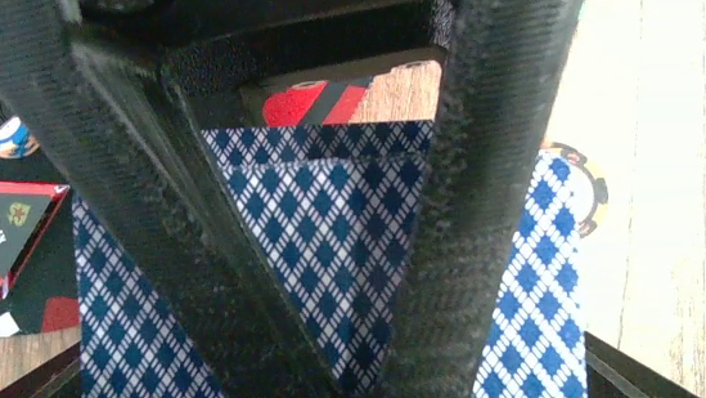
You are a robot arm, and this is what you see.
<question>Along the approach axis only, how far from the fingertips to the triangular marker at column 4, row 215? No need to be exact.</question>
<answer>About 15 cm, forward only.</answer>
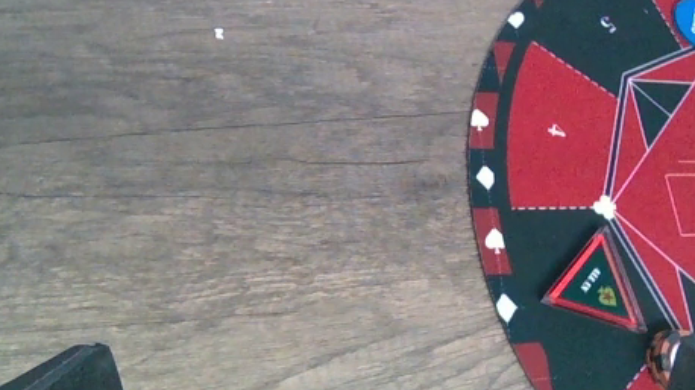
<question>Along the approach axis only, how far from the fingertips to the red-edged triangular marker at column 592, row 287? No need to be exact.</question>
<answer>About 24 cm, forward only.</answer>
